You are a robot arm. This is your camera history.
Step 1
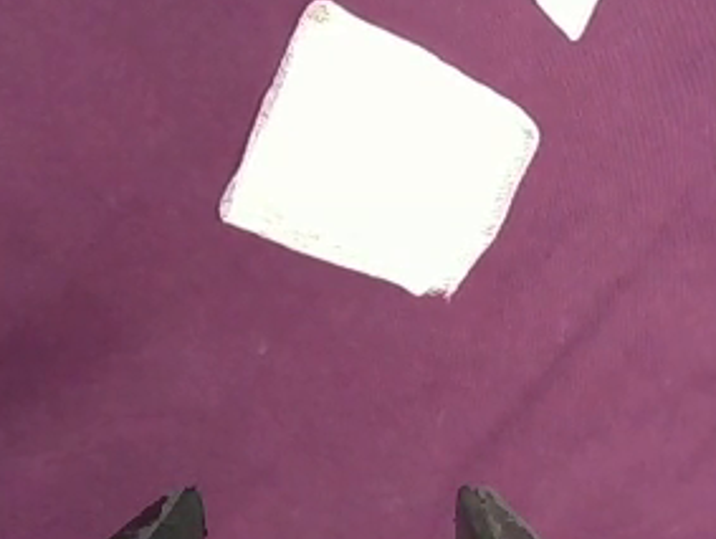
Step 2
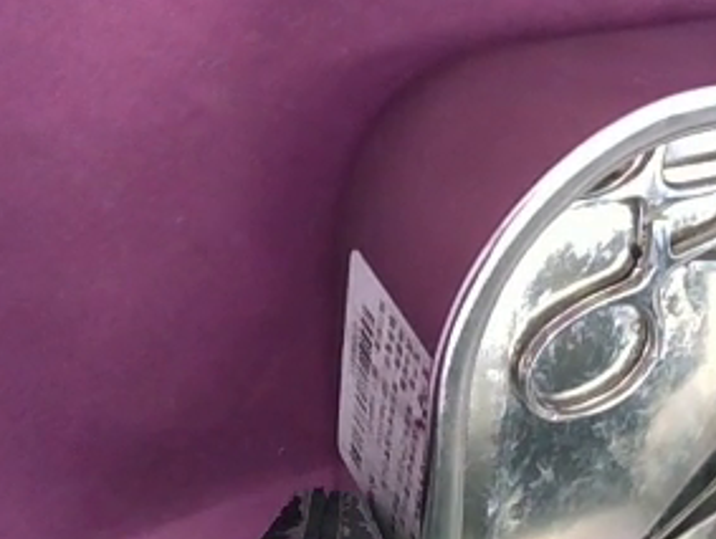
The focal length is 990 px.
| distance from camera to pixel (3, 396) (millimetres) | 129 |
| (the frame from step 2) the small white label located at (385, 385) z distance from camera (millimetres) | 123 |
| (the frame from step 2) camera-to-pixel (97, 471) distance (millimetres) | 141 |
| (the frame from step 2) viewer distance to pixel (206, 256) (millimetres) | 133 |
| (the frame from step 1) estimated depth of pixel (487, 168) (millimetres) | 241 |
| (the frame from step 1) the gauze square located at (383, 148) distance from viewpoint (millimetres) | 226 |
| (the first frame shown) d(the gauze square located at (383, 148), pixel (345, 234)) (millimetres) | 21 |
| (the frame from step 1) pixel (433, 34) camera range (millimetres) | 229 |
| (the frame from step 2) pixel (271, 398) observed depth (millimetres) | 148 |
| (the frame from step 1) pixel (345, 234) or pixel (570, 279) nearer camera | pixel (345, 234) |
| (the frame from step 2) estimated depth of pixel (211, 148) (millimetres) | 126 |
